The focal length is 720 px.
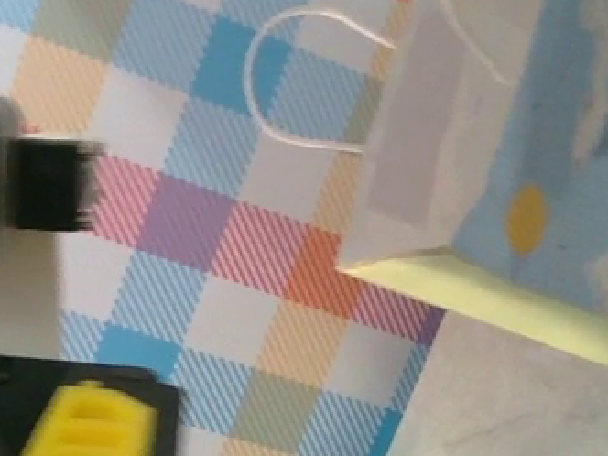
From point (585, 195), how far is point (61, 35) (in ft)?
1.815

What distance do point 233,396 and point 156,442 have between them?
0.715 meters

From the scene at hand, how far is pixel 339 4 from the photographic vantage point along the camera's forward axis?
788 millimetres

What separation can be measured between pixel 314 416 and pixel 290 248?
205mm

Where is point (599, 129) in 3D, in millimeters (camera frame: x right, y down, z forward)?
(132, -45, 347)

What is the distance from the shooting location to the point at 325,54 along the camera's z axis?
2.594ft

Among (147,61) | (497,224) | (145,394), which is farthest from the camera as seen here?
(147,61)

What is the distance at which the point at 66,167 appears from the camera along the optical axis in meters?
0.176

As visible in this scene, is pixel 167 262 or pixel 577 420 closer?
pixel 577 420

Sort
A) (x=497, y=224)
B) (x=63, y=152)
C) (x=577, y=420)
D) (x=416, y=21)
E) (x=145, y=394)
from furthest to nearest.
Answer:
(x=577, y=420) → (x=416, y=21) → (x=497, y=224) → (x=63, y=152) → (x=145, y=394)

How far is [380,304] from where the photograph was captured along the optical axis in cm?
85.4

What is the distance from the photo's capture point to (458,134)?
0.341 m

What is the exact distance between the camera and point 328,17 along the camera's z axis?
78.6 centimetres

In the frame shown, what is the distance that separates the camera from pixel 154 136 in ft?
2.458

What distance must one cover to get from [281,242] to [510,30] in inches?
19.65

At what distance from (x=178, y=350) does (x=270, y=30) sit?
1.187 ft

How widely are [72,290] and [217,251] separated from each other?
0.533 feet

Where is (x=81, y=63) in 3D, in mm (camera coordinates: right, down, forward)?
(-228, -170, 718)

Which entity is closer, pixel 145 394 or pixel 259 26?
pixel 145 394

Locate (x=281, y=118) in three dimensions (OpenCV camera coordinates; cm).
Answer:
(-2.6, -11.9, 78.7)

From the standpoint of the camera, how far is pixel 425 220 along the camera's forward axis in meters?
0.339

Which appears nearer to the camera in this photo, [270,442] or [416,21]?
[416,21]

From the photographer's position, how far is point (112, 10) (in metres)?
0.719
